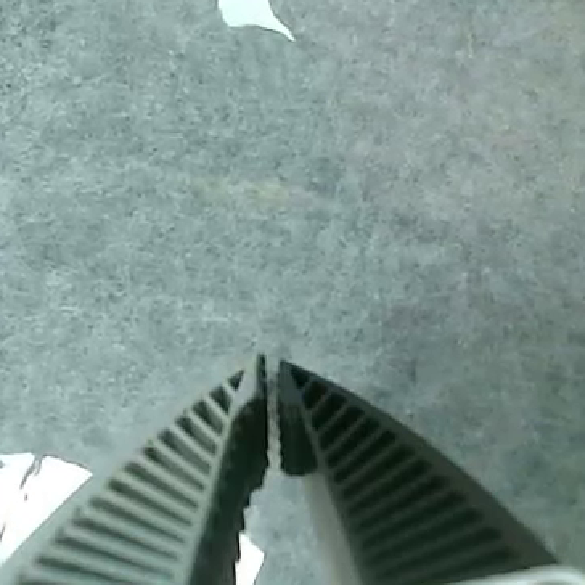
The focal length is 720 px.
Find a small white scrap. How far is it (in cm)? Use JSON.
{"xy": [245, 4], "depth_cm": 19.9}
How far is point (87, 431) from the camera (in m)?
0.182
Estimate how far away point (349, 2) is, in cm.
19.7
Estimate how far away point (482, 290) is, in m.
0.181
